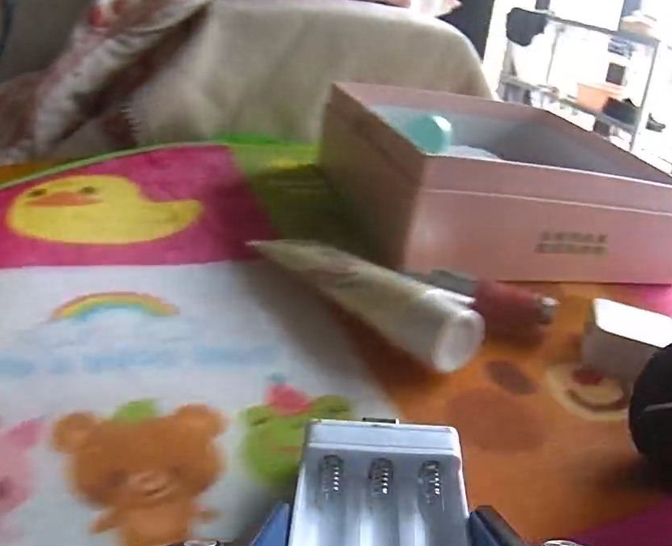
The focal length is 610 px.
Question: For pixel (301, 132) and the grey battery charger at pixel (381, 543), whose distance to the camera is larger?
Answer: pixel (301, 132)

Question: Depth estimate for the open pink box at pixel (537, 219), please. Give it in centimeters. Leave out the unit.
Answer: 31.1

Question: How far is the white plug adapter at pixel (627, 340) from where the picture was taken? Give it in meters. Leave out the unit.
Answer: 0.249

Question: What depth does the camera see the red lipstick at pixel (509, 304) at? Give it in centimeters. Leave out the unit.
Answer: 26.9

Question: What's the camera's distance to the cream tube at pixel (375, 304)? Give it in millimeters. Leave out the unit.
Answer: 248

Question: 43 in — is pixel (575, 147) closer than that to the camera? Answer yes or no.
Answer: yes

